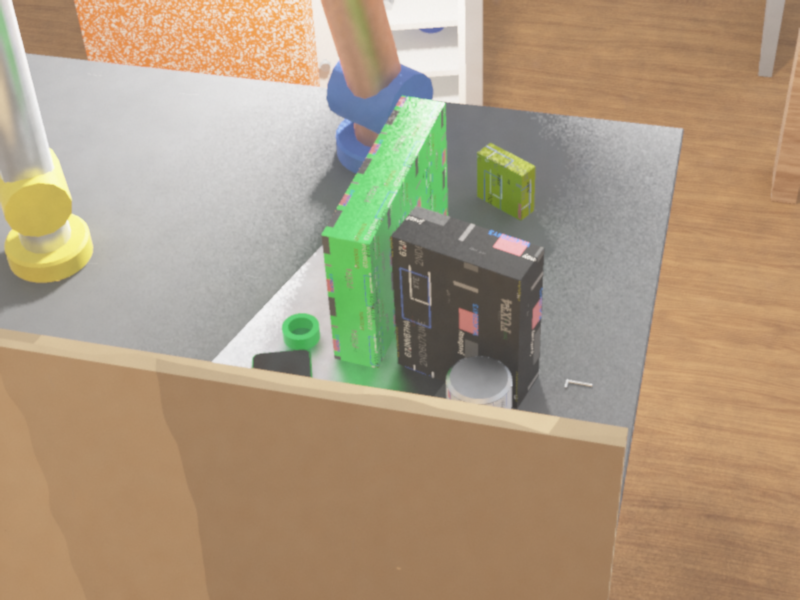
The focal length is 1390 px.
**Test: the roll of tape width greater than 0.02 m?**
yes

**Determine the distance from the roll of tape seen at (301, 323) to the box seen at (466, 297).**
0.28 m

